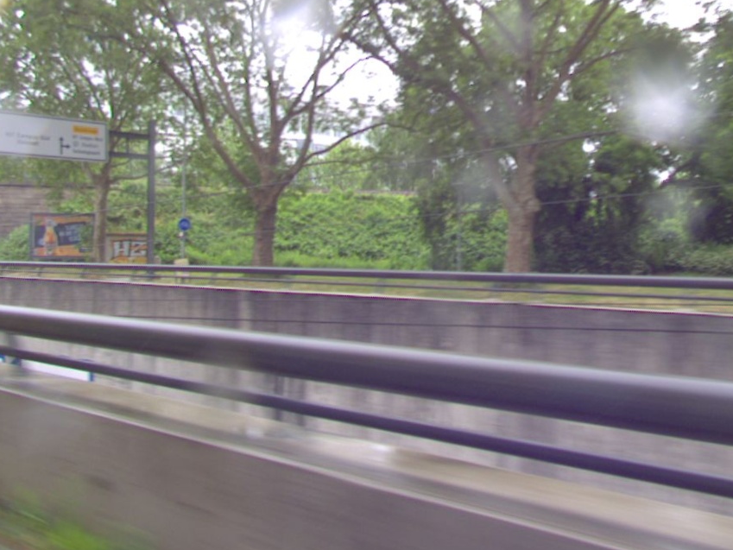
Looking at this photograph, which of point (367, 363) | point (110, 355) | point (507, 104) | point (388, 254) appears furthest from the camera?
point (388, 254)

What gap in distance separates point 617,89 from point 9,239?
41.9 metres

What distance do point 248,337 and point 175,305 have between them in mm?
2555

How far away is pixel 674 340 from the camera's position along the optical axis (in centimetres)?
1011

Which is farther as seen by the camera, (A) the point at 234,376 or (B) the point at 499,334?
(A) the point at 234,376

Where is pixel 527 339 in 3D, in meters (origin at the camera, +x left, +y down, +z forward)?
(-2.22, 0.86, 11.67)

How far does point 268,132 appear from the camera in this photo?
44116 mm

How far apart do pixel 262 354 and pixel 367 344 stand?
9.13 feet

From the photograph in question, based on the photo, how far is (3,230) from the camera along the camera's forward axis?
65.5 meters

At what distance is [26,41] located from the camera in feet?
137

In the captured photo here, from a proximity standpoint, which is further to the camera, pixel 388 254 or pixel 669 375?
pixel 388 254

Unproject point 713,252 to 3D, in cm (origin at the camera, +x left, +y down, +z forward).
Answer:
(-1770, -109, 4250)

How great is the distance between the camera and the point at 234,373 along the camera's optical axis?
16.6 metres

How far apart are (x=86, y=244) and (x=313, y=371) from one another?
38489mm

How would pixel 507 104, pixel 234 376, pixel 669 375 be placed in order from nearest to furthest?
pixel 669 375 → pixel 234 376 → pixel 507 104

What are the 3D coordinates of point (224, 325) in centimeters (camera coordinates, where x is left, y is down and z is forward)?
(267, 92, 1687)

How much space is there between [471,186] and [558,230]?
26.5ft

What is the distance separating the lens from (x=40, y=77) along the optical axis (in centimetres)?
4523

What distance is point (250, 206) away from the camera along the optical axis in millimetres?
39281

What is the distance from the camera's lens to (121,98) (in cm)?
4872

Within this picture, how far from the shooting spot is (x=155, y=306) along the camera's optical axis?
61.3 ft

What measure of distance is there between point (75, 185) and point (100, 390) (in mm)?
35838

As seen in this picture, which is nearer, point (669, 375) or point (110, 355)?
point (669, 375)
